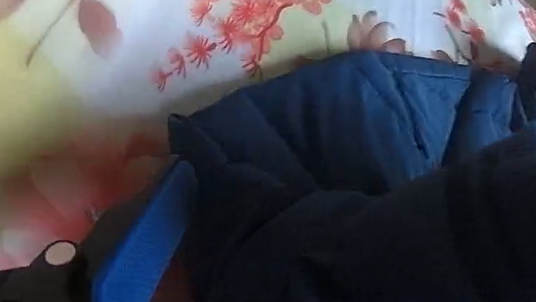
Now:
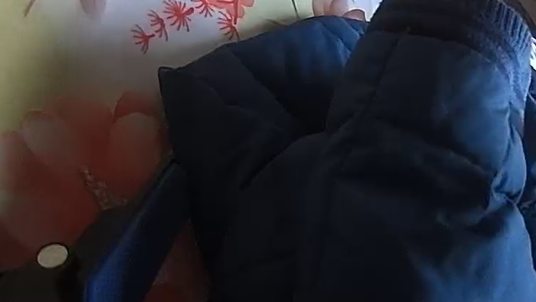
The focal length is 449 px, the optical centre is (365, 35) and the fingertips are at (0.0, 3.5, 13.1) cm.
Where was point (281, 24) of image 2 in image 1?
[309, 60]
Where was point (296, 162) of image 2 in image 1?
[299, 220]
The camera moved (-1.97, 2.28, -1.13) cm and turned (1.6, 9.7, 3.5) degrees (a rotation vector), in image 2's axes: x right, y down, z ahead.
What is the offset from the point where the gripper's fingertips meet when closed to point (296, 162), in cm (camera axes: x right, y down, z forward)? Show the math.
Same point in image 1: (299, 220)
Lens distortion: too large to triangulate
Estimated depth ≈ 11.4 cm
Right of the camera = (x − centre x) × depth ÷ focal length = (296 − 365) × 11.4 ÷ 449 = -1.8 cm
Down from the camera = (y − centre y) × depth ÷ focal length = (162 − 35) × 11.4 ÷ 449 = 3.2 cm
From the fingertips = (right, down, depth) − fingertips = (-1.8, 3.2, 11.4) − (0.0, 3.5, 13.1) = (-1.8, -0.3, -1.7) cm
If I closed now, would that point be between the fingertips? yes
